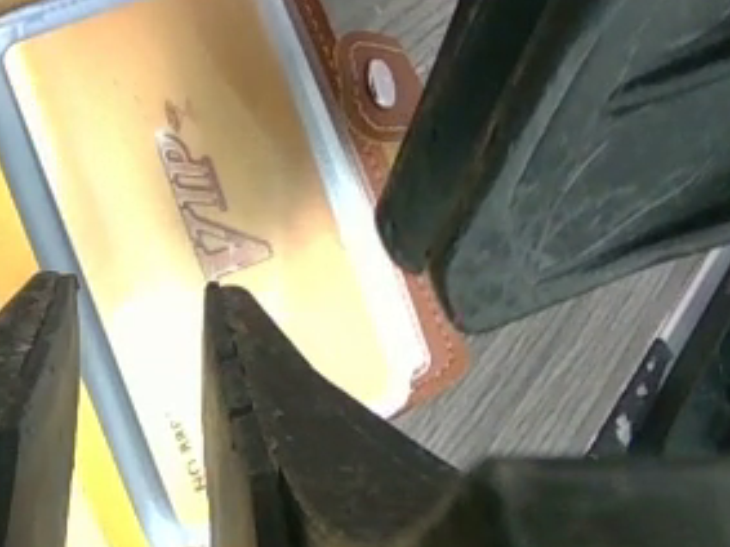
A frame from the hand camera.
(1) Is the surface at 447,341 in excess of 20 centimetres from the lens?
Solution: Yep.
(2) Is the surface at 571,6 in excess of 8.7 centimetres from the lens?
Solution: Yep.
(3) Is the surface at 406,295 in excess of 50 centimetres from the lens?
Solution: Nope.
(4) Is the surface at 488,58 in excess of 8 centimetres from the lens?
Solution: Yep.
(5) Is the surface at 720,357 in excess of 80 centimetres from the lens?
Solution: Nope.
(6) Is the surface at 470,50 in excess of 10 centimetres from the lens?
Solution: Yep.
